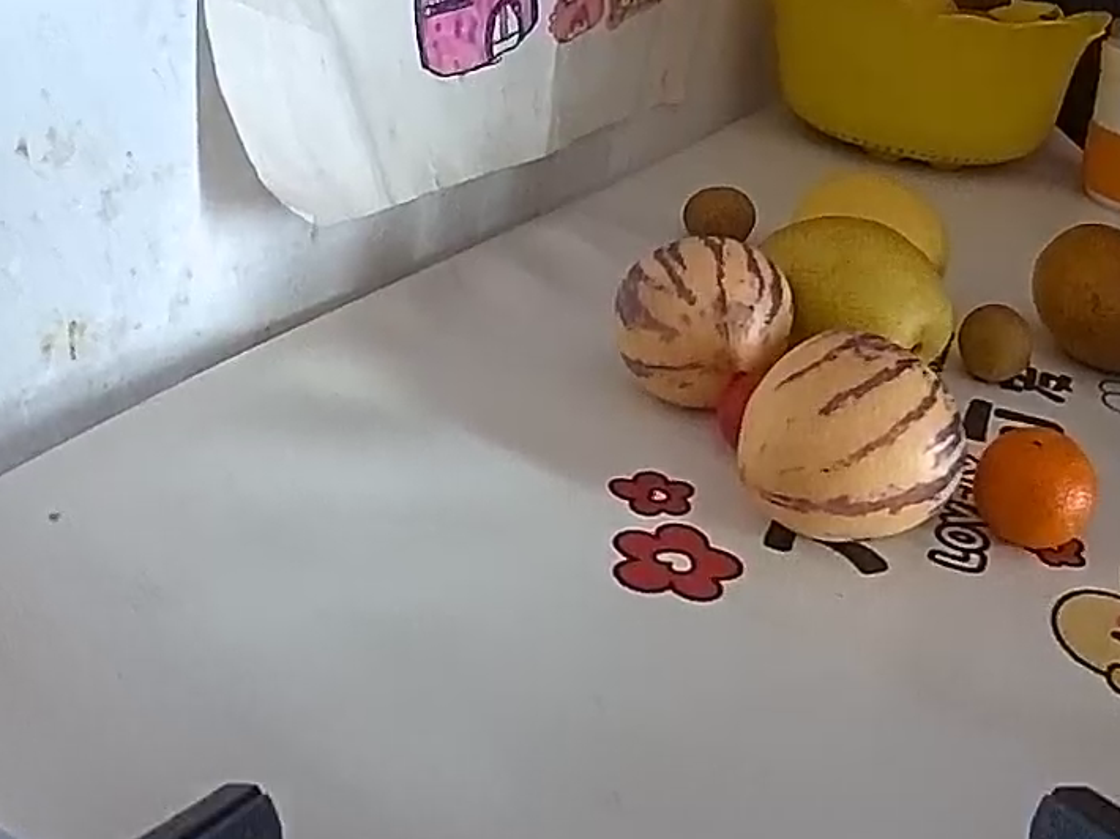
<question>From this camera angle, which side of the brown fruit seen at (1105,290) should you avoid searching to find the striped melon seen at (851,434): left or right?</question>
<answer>right</answer>
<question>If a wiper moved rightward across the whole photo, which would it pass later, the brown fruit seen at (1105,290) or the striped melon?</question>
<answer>the brown fruit</answer>
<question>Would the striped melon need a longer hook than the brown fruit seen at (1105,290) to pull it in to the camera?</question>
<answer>no</answer>
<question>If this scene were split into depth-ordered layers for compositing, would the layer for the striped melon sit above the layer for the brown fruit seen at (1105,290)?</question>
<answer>yes</answer>
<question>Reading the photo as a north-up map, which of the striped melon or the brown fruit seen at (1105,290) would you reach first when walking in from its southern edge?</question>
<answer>the striped melon</answer>
